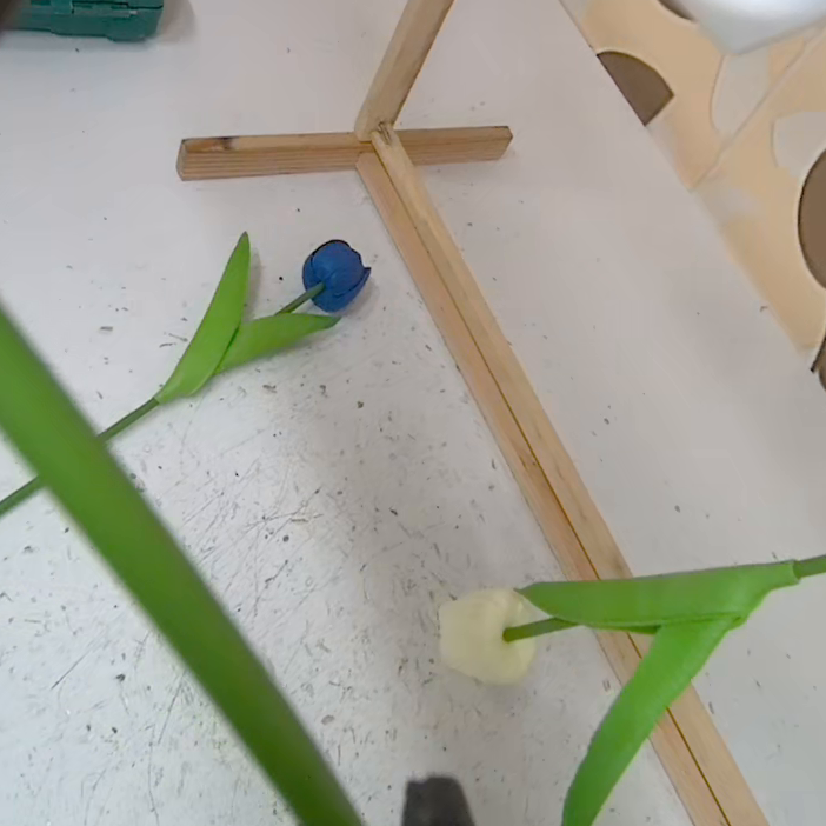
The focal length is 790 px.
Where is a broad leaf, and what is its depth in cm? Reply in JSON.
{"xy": [222, 318], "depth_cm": 45.3}
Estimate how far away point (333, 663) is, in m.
0.393
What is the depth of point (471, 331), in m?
0.519
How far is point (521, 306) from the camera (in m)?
0.575
